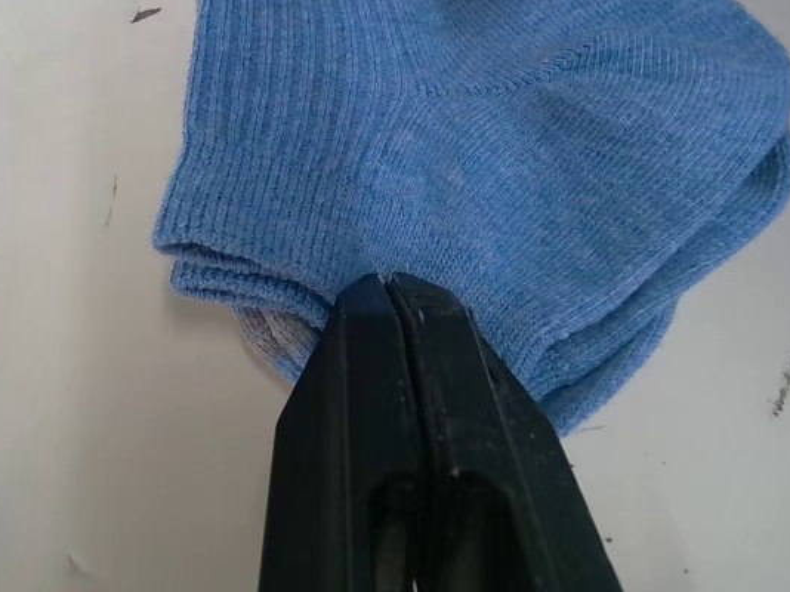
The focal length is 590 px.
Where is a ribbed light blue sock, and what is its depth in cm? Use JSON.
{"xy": [471, 96], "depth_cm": 11.4}
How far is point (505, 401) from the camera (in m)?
0.07
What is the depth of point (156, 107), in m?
0.12
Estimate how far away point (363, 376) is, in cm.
6.6
